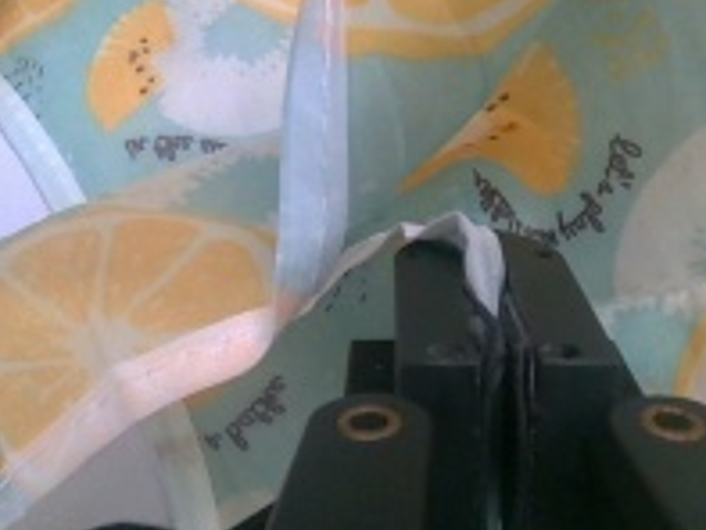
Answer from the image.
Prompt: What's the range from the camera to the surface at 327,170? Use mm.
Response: 98 mm

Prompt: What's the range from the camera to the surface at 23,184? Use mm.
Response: 176 mm

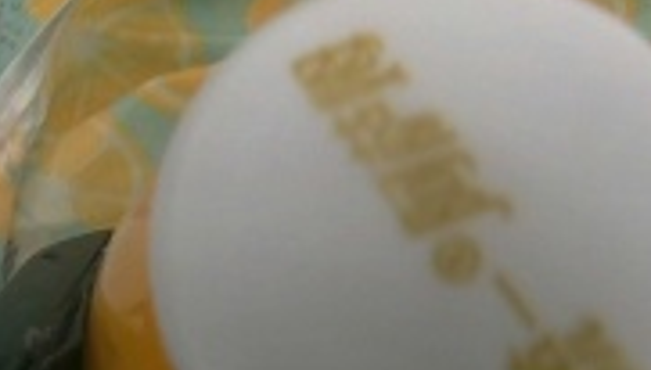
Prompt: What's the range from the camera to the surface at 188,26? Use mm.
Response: 168 mm

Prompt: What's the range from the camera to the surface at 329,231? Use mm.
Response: 50 mm

